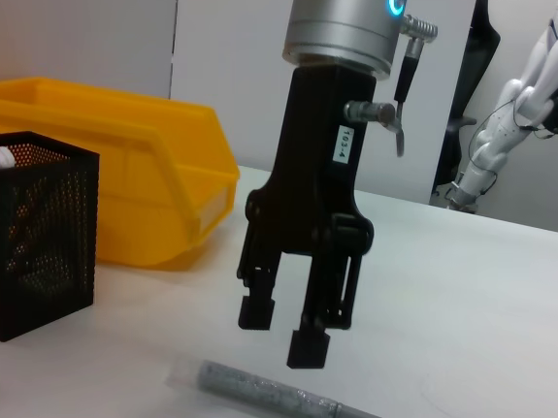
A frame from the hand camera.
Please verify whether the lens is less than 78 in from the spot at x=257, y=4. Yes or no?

yes

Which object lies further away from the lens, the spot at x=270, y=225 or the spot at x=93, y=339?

the spot at x=93, y=339

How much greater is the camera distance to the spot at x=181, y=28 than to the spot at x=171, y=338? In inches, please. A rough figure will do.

about 18 in

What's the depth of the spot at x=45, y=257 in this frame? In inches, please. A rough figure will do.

about 15 in

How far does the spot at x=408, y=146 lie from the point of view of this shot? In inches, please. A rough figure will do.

about 32 in

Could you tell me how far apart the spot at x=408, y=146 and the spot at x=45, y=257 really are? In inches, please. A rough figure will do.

about 22 in

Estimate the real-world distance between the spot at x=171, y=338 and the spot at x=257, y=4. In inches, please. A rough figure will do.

about 22 in

